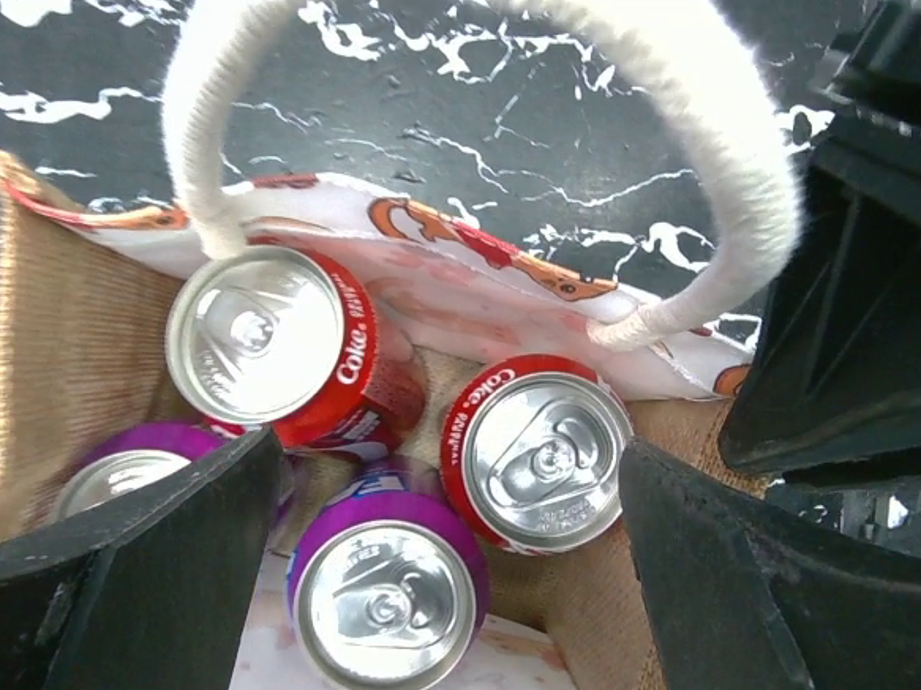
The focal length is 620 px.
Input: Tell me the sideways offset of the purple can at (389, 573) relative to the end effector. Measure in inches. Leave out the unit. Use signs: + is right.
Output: -0.7
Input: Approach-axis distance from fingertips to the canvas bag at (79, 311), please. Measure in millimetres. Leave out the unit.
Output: 39
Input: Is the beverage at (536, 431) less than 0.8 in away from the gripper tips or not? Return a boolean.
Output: false
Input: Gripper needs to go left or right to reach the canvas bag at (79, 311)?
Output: left
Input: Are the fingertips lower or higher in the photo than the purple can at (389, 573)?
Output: higher
